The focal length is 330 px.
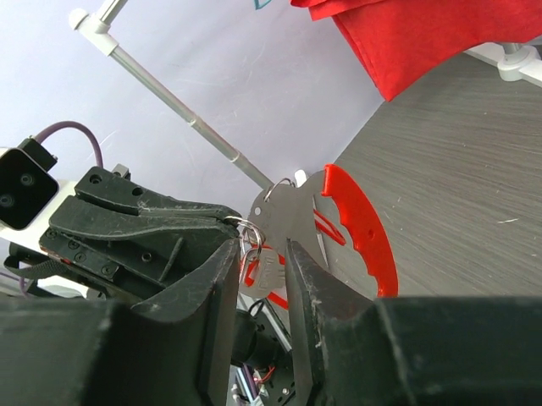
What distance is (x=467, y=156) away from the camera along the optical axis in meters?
0.571

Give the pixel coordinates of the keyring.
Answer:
[247,230]

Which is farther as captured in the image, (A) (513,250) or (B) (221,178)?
(B) (221,178)

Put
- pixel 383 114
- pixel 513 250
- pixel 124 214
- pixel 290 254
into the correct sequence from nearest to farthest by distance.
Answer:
pixel 290 254 < pixel 124 214 < pixel 513 250 < pixel 383 114

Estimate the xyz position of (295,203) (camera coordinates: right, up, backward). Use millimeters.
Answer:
(15, 2, -178)

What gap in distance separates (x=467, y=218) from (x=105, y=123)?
691 millimetres

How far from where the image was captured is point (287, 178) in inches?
34.36

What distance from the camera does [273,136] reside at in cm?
81.7

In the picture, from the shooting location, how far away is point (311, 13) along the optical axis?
1.769ft

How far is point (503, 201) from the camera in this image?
48.6 cm

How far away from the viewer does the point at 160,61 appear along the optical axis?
2.208 feet

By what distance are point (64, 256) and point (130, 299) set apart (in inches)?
1.96

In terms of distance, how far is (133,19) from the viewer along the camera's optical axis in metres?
0.631

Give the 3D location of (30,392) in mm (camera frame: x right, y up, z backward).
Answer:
(-21, -16, -29)

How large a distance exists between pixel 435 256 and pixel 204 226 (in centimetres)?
46.0

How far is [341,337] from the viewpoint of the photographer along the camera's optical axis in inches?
1.83

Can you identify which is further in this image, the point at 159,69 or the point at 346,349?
the point at 159,69

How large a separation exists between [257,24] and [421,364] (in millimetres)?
794
